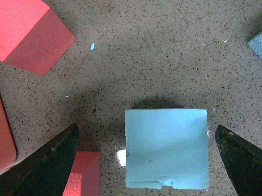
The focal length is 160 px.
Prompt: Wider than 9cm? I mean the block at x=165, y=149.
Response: No

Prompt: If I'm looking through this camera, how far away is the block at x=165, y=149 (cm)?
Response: 11.5cm, roughly.

